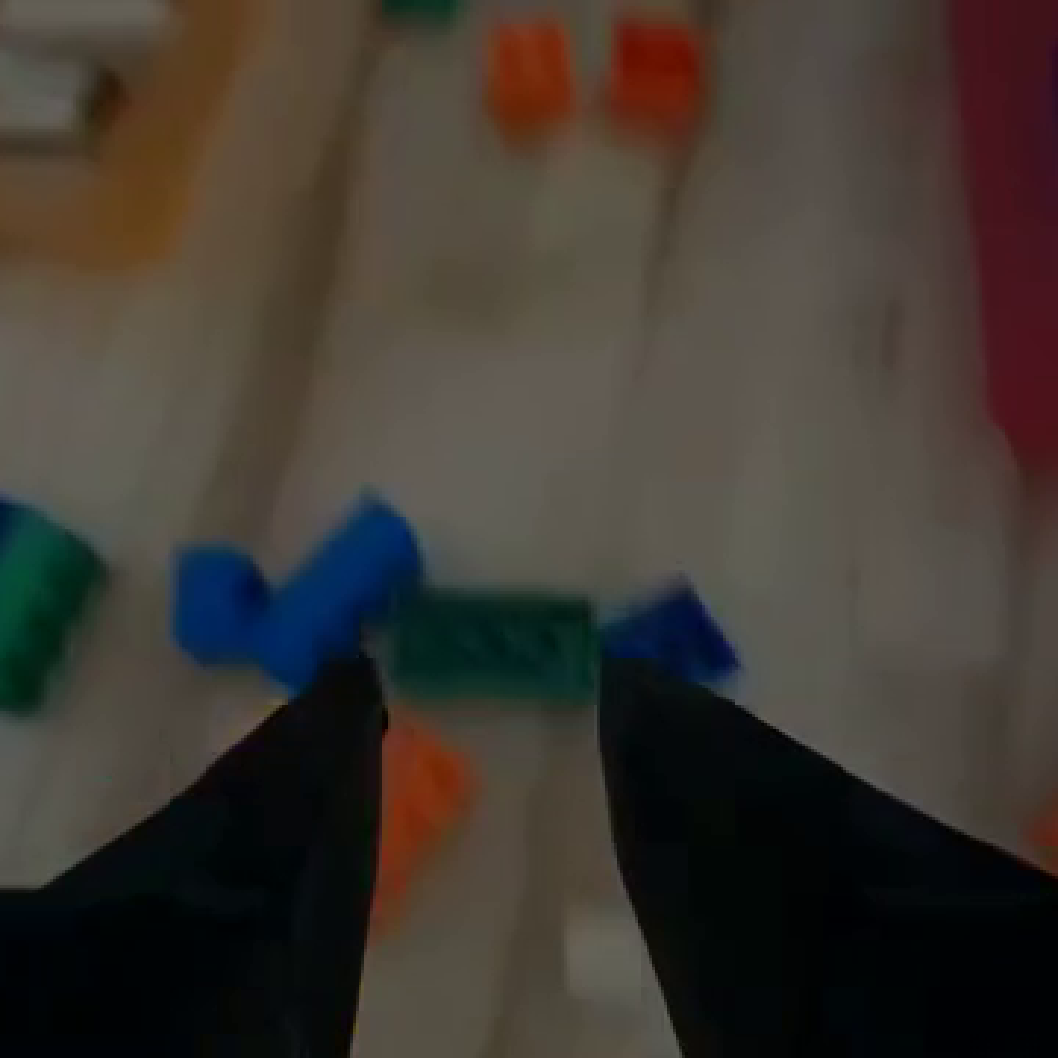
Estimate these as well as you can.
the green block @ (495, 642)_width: 0.035 m
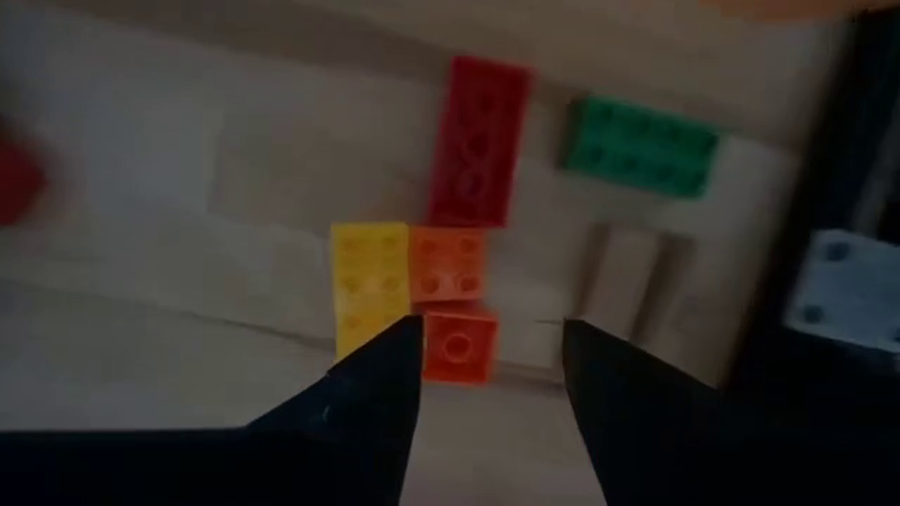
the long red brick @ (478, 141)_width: 0.032 m
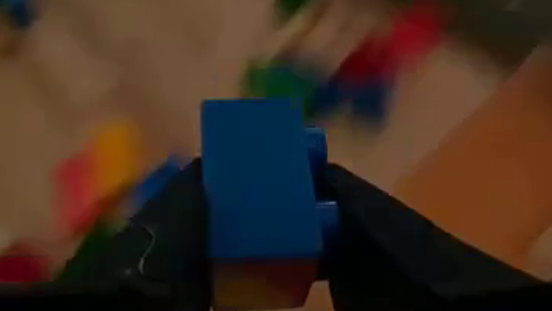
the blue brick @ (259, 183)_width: 0.019 m
